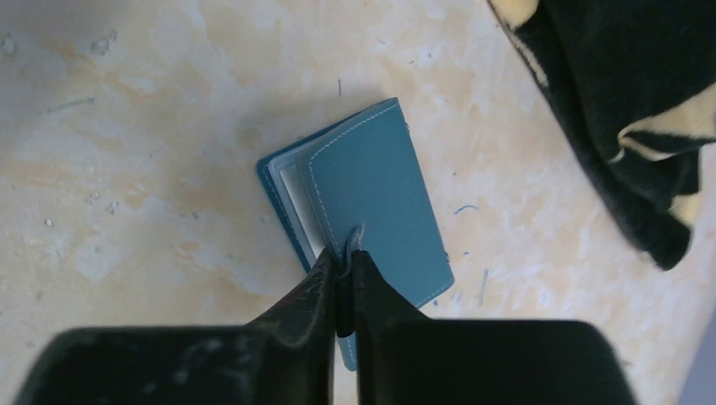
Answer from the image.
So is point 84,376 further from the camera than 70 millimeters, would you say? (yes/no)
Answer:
No.
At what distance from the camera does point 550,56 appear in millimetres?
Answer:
Looks like 219 millimeters.
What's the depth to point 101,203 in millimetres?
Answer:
About 131 millimeters from the camera.
